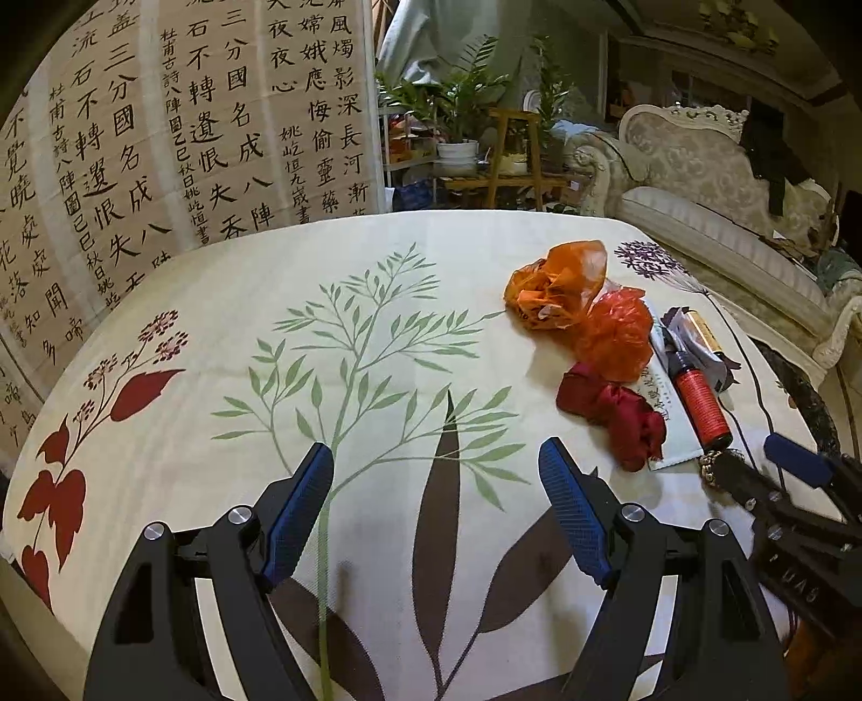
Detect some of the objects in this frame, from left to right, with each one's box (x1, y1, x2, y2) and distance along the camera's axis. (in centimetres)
1. green potted plant: [378, 36, 510, 168], 94.6 cm
2. wooden stool: [485, 107, 545, 211], 91.2 cm
3. orange plastic bag: [504, 240, 607, 329], 18.3 cm
4. dark red scrunchie: [557, 363, 666, 472], 13.0 cm
5. orange plastic bag: [570, 287, 653, 383], 16.6 cm
6. red bottle: [668, 350, 733, 452], 13.4 cm

